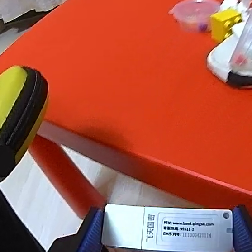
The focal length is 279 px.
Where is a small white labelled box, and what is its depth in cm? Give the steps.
Location: (166, 229)
Edge pixels: (167, 251), (169, 207)
Apparent size = √((169 - 167)² + (251 - 207)²) = 44 px
Physical size ≈ 1.9 cm
Distance from the camera = focal length · physical size / apparent size = 279 · 1.9 / 44 = 12.0 cm
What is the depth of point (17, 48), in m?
0.39
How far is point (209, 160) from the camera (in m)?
0.21
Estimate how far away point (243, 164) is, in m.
0.20
